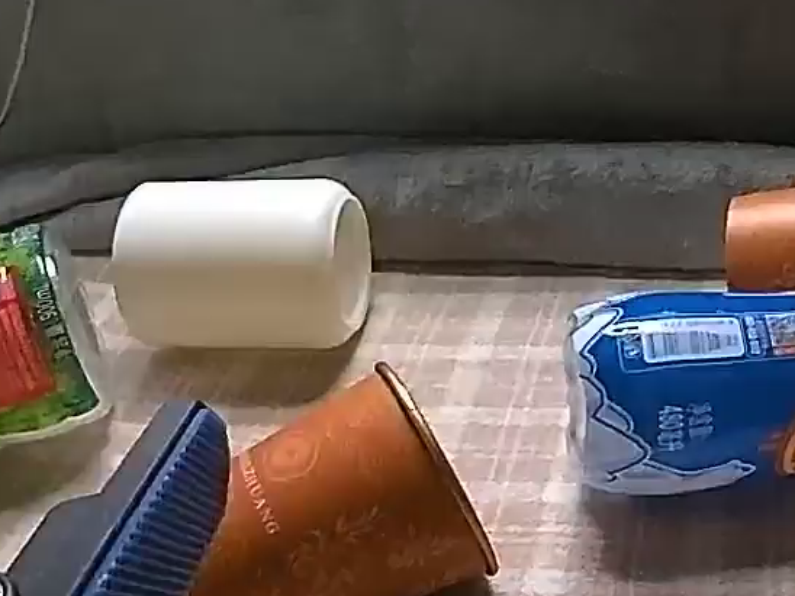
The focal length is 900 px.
Operator: Is a small leftward camera yaw a good way to centre the white cup at pixel (209,261)?
Robot: Yes
Operator: Consider two statements: the white cup at pixel (209,261) is to the right of the orange cup at pixel (347,516), and the white cup at pixel (209,261) is to the left of the orange cup at pixel (347,516). Which statement fails, the first claim or the second claim?
Robot: The first claim
Operator: If an ultrasonic sensor beside the lens pinged both, which echo would return last: the white cup at pixel (209,261) or the orange cup at pixel (347,516)?
Robot: The white cup
Operator: Suppose a depth-based mist overlay is applied to the picture. Which of the white cup at pixel (209,261) or the orange cup at pixel (347,516) would be hidden less by the mist?
Robot: The orange cup
